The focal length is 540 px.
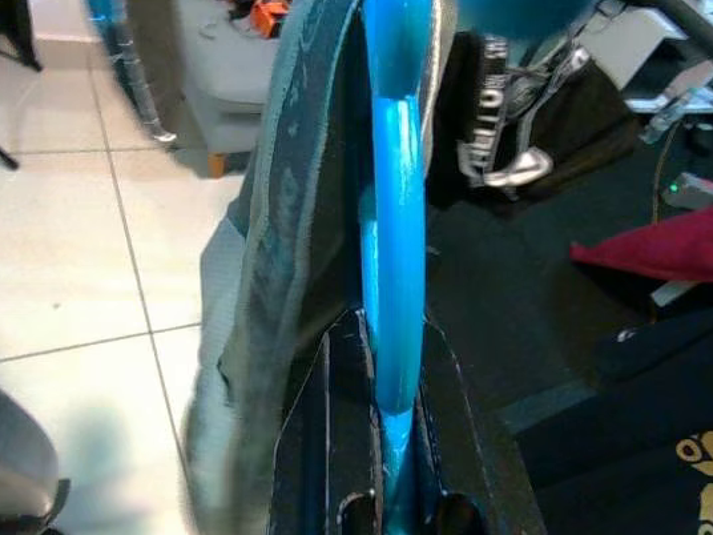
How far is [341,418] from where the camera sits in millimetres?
72

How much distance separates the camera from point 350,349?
0.08 metres

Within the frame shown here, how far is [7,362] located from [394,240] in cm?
106.9

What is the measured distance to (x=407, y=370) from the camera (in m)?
0.07

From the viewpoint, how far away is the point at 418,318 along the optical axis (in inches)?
2.57

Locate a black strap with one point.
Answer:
(494,120)

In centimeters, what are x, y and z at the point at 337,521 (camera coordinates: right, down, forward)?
(-0.2, 2.9, 6.3)

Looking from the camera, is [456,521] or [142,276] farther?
[142,276]

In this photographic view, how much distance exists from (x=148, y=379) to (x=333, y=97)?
1.00 meters

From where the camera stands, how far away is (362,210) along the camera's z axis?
0.09 metres

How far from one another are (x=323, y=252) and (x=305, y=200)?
10mm

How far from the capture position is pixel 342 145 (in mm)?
90

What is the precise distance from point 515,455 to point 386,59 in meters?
0.05

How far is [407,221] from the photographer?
0.206 ft

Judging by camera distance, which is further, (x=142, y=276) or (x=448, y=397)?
(x=142, y=276)

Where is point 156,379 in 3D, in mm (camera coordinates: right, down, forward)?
(-369, 207, 984)

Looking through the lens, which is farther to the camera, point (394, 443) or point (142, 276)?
point (142, 276)

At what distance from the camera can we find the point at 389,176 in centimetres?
6.3
